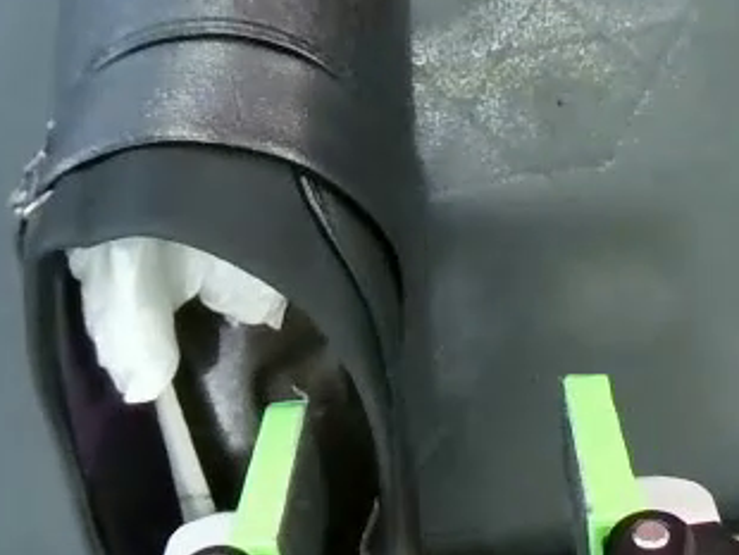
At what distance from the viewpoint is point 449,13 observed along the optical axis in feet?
0.716

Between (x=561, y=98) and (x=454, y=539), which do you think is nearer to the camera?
(x=561, y=98)

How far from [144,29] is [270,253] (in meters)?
0.053

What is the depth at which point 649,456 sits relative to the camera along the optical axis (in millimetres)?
228

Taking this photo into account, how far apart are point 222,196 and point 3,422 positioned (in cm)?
16.6

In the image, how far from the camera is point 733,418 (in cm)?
22.3

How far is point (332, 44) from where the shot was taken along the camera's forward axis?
158mm

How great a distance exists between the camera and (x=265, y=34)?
152 mm

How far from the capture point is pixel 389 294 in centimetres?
15.3

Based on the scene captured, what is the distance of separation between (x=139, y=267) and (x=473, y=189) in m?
0.095

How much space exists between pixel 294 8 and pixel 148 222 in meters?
0.052

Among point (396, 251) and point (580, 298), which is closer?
point (396, 251)

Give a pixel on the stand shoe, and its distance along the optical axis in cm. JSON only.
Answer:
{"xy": [237, 17], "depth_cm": 15.2}

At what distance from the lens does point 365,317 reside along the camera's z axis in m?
0.146

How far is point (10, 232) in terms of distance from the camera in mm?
247

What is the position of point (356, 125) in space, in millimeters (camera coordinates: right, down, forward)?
(-2, -27, 154)

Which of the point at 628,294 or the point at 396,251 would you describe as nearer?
the point at 396,251

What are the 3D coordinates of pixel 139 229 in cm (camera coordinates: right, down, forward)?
(-3.6, -0.7, 13.4)
